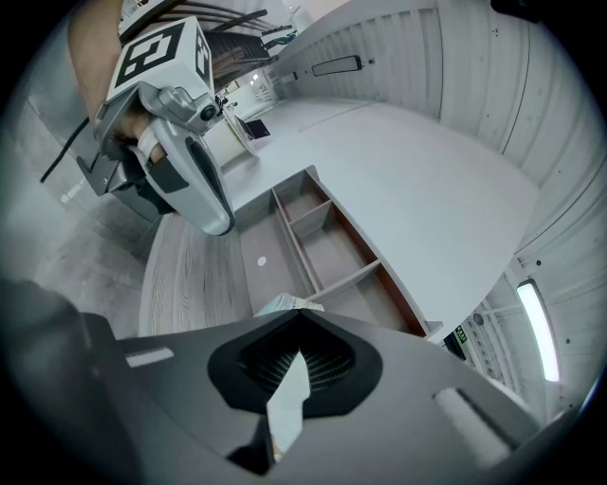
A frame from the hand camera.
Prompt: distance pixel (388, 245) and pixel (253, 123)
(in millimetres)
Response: roughly 1924 mm

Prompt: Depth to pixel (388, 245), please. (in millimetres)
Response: roughly 522 mm

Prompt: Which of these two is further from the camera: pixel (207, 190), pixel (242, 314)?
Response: pixel (242, 314)

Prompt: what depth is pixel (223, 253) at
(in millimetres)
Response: roughly 614 mm

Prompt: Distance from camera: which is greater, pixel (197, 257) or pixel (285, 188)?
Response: pixel (285, 188)

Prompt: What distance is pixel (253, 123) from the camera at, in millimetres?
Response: roughly 1403 mm

